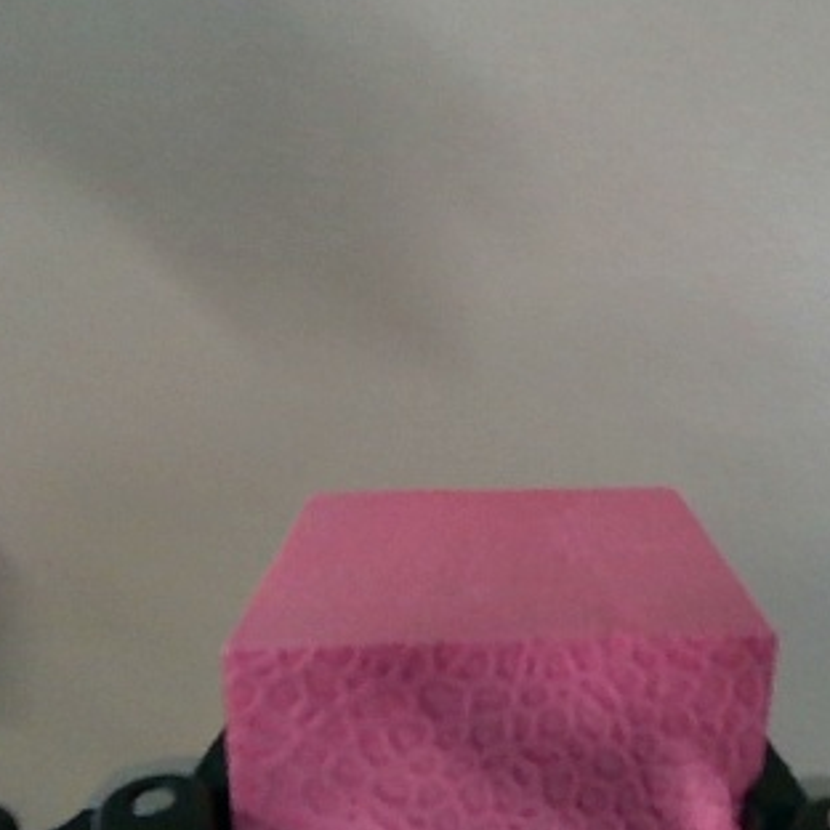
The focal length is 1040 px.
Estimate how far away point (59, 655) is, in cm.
35.8
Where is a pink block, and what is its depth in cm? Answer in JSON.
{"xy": [501, 692], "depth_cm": 11.0}
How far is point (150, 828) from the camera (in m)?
0.108
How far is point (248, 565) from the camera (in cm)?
34.5
